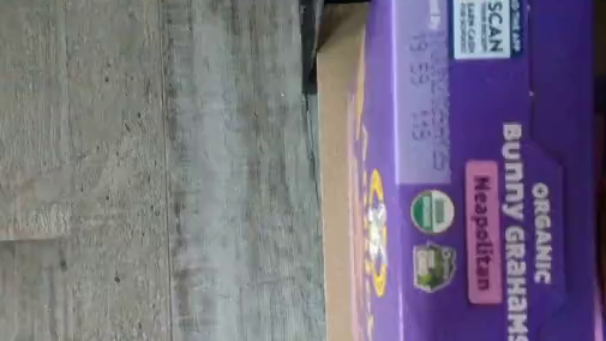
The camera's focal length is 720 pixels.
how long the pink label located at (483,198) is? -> Around 3.2 centimeters long.
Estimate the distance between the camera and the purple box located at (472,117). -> Maybe 16.2 centimeters.
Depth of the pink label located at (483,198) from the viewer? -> 16.1 centimeters.
